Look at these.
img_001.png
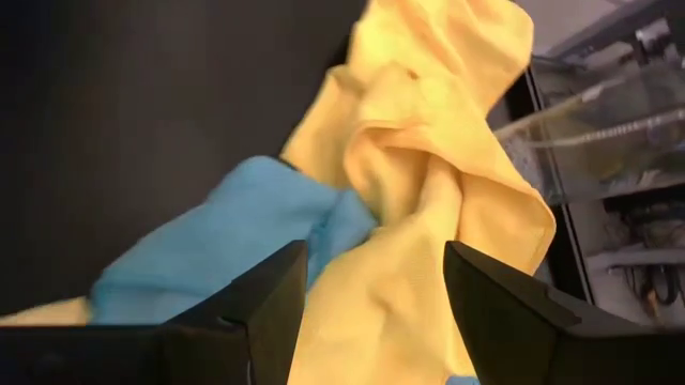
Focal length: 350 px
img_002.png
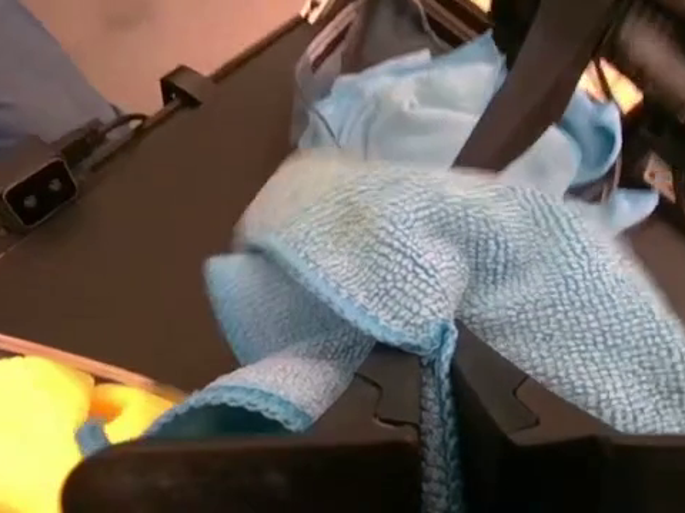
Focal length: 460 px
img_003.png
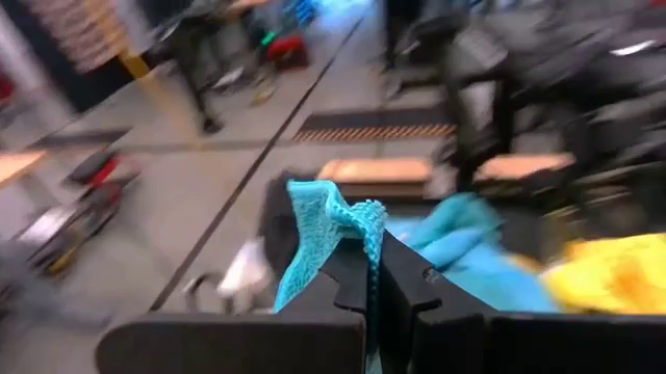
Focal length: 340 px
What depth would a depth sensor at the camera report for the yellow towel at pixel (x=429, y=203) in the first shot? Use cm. 18.6cm
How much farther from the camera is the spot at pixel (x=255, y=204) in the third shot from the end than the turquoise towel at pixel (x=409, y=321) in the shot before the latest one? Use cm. 9.1cm
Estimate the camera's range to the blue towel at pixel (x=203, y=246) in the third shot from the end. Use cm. 16.6cm
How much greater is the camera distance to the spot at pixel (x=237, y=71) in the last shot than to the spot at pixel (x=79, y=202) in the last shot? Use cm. 177.7cm
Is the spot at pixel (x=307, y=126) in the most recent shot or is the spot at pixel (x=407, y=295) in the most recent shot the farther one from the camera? The spot at pixel (x=307, y=126) in the most recent shot
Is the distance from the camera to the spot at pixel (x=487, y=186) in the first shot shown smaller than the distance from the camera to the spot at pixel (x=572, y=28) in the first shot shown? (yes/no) Yes
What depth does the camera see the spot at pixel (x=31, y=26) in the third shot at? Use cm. 381.0cm
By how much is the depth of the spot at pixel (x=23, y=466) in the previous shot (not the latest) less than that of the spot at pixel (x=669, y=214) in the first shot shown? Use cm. 167.9cm
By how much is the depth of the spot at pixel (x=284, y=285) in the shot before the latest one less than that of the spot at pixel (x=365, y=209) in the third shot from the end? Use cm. 10.2cm
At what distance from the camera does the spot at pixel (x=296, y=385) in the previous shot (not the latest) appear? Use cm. 8.2cm
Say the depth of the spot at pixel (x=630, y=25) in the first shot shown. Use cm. 195.9cm
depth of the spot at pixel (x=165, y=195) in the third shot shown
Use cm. 258.4cm
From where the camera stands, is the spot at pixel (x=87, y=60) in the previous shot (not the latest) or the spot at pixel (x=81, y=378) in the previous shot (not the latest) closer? The spot at pixel (x=81, y=378) in the previous shot (not the latest)
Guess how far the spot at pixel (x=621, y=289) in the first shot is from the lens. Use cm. 185.2cm
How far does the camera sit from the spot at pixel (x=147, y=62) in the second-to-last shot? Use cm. 141.6cm
